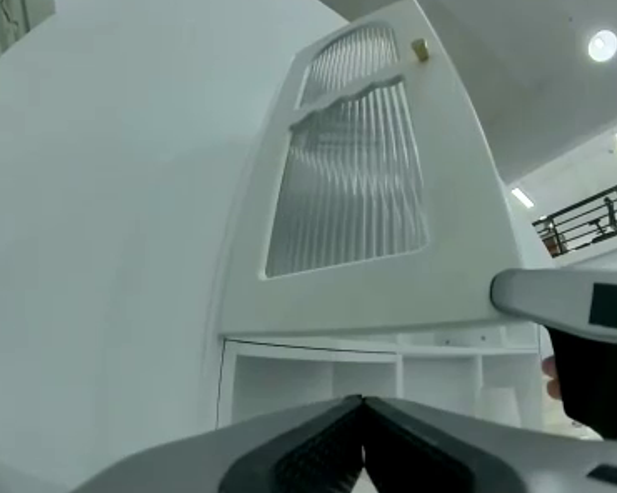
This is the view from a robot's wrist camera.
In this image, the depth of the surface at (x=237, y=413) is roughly 19 inches.
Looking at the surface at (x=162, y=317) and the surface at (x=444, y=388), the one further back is the surface at (x=444, y=388).
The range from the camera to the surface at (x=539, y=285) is 4 inches.
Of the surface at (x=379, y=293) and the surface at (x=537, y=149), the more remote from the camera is the surface at (x=537, y=149).
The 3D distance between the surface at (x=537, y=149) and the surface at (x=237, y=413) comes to 223 inches.
